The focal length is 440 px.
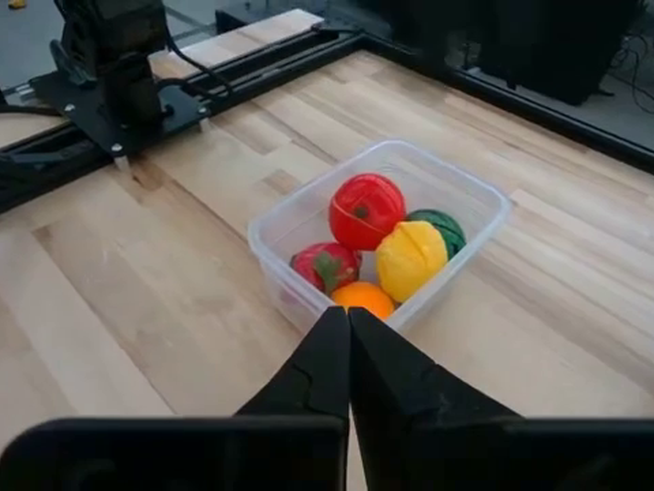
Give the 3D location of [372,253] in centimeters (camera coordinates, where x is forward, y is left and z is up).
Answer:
(39.3, -4.0, -0.7)

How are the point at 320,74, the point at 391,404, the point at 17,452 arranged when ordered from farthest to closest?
the point at 320,74 → the point at 391,404 → the point at 17,452

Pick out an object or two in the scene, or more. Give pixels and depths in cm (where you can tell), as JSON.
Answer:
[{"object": "orange", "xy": [364, 299]}, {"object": "strawberry", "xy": [323, 266], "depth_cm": 29.6}, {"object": "yellow pineapple", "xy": [412, 257], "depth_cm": 28.4}, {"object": "red fruit", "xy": [367, 209], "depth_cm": 32.0}]

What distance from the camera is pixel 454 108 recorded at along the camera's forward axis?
579 millimetres

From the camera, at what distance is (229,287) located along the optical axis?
1.200 ft

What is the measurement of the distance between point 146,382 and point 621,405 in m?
0.335

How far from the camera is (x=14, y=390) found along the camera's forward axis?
0.295 m

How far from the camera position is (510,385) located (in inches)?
12.57

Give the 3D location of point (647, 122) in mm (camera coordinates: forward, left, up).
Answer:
(2139, -1525, 586)

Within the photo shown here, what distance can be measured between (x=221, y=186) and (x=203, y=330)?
17.2 centimetres

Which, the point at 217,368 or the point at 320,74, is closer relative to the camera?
the point at 217,368

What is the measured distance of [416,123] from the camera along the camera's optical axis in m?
0.550

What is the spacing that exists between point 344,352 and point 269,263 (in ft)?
0.665

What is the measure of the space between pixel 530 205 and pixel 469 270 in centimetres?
12.2

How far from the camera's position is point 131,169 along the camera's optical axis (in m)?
0.462

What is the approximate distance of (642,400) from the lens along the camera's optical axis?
12.49 inches

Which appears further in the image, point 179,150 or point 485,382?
point 179,150

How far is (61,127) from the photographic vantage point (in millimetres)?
477
